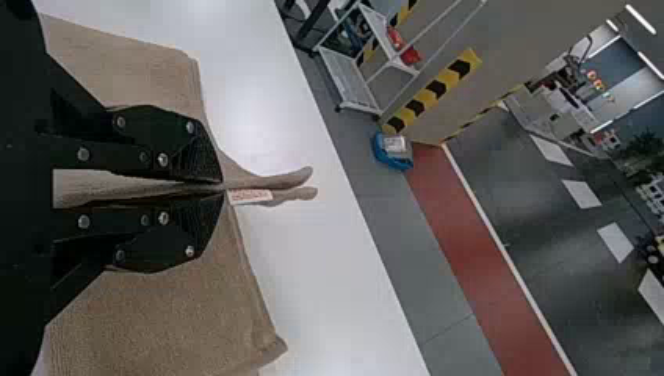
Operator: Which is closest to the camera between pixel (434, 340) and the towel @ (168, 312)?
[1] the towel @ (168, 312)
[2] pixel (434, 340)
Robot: [1]
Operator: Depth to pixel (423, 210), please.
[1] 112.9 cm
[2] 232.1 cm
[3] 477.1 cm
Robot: [2]
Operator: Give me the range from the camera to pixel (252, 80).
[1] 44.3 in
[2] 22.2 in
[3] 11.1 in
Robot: [2]
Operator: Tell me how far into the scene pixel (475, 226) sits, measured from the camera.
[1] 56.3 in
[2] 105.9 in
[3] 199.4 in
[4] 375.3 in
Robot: [2]
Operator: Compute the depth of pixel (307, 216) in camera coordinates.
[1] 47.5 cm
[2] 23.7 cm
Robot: [1]
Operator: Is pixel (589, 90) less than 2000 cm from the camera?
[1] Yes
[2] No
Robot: [1]
